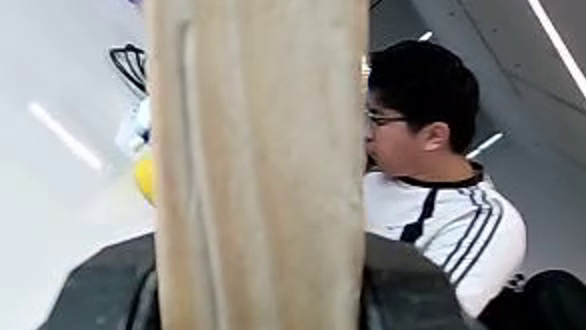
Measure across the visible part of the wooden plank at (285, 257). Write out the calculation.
Real span ≈ 2.2 cm
Endpoints: (159, 257), (361, 257)
Span in pixels = 361 − 159 = 202 px
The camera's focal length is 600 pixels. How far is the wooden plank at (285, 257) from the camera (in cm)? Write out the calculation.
Distance = focal length × real span ÷ span in pixels = 600 × 2.2 ÷ 202 = 6.5 cm
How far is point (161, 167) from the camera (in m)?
0.065
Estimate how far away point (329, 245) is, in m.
0.066
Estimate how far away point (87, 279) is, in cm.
7.4
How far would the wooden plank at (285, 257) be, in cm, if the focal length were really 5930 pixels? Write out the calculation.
Distance = focal length × real span ÷ span in pixels = 5930 × 2.2 ÷ 202 = 64.6 cm
